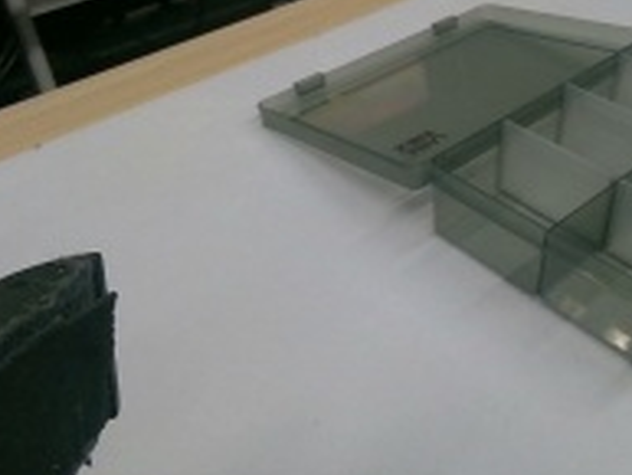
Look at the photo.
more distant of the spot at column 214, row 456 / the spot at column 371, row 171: The spot at column 371, row 171
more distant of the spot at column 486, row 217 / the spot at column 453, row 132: The spot at column 453, row 132
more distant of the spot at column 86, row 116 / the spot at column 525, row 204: The spot at column 86, row 116
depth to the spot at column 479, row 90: 42.2cm
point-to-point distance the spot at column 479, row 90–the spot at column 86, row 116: 24.9cm
